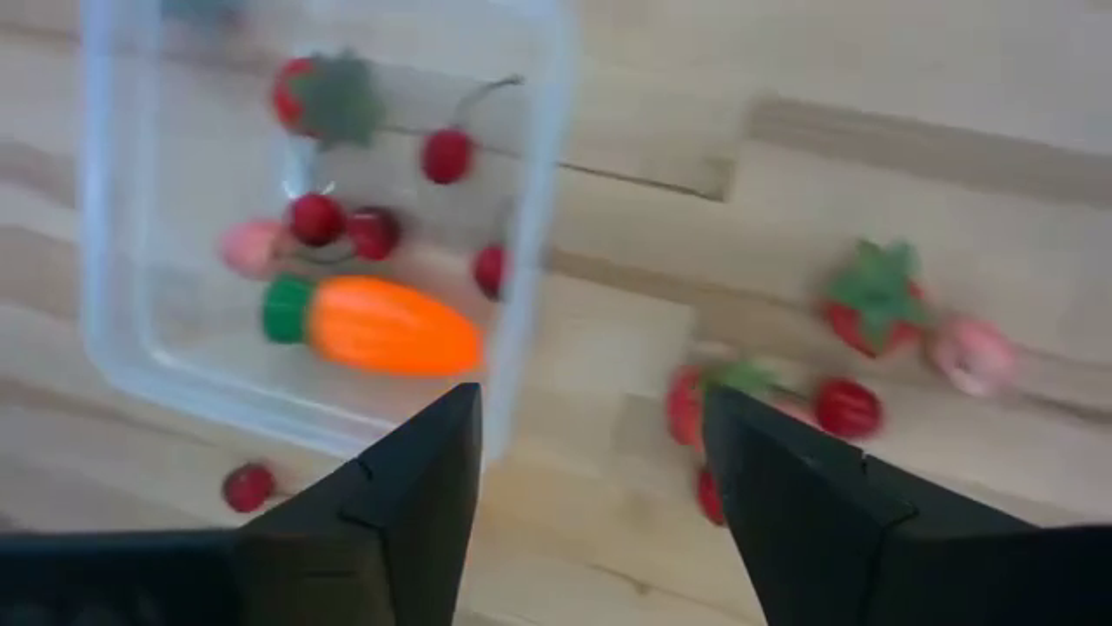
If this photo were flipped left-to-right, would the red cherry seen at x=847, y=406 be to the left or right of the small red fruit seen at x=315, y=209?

left

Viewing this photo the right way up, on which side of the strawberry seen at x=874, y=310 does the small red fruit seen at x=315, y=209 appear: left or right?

left

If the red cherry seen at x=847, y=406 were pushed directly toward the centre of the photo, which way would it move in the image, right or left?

left

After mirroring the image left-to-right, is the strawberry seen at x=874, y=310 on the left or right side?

left

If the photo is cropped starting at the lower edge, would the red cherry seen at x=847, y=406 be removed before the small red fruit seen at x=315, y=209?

yes

